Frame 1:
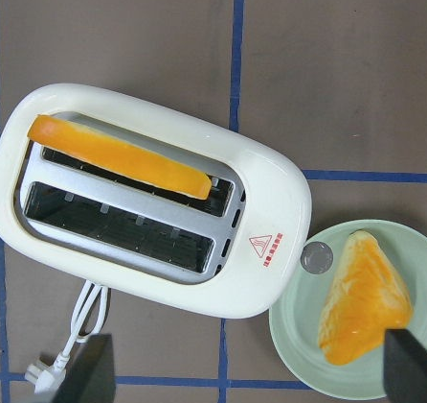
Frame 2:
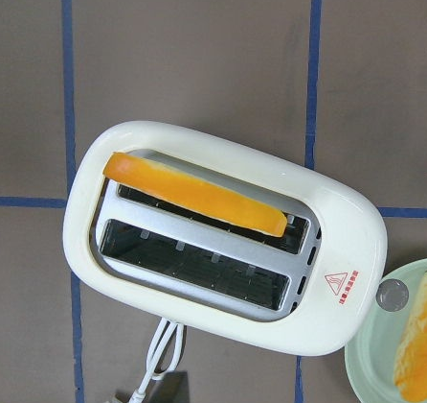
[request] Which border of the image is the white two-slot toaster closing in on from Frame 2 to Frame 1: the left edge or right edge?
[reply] left edge
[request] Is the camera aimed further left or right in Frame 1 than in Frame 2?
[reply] right
